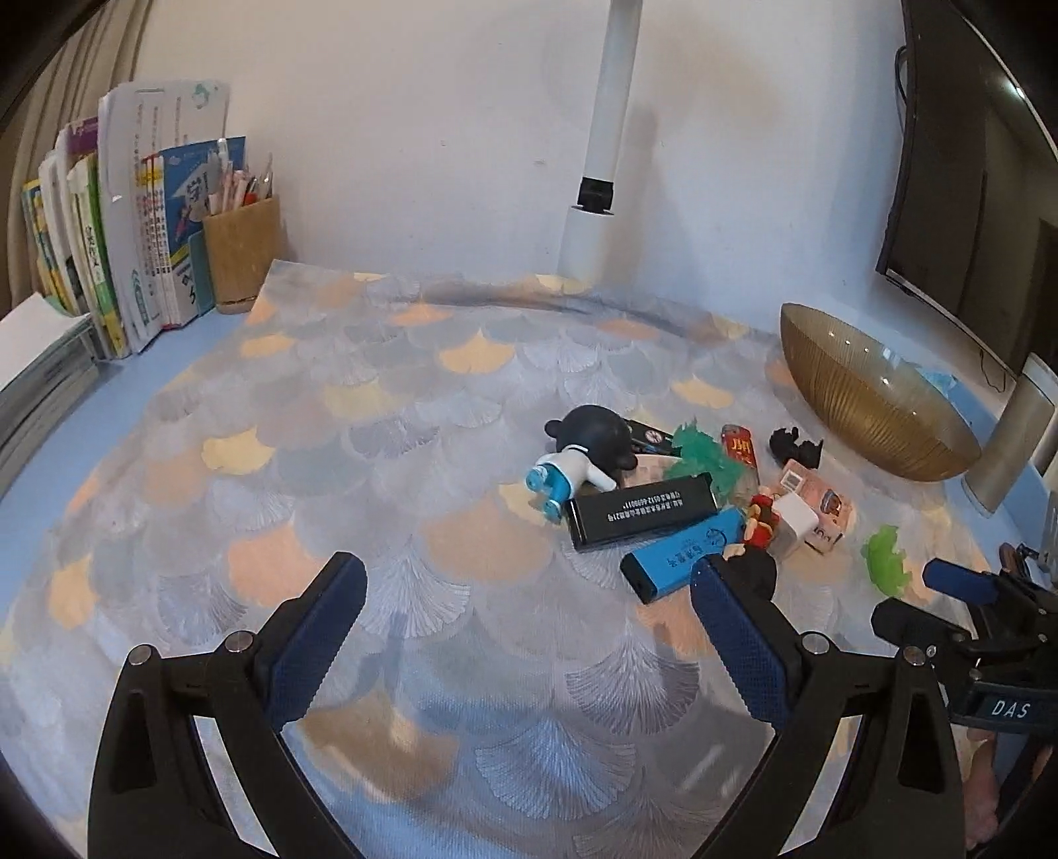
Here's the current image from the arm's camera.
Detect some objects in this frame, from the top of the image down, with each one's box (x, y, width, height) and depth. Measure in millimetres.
wooden pen holder: [204, 197, 77, 117]; 316 mm
black-haired toy figurine: [526, 405, 112, 117]; 205 mm
green plastic toy: [665, 419, 82, 86]; 211 mm
black box: [626, 419, 54, 38]; 240 mm
red can: [721, 425, 39, 59]; 253 mm
small black toy: [769, 427, 54, 43]; 248 mm
pink box: [779, 460, 74, 94]; 191 mm
black box: [565, 474, 152, 76]; 180 mm
red toy figurine: [743, 494, 38, 56]; 165 mm
blue box: [620, 508, 125, 97]; 164 mm

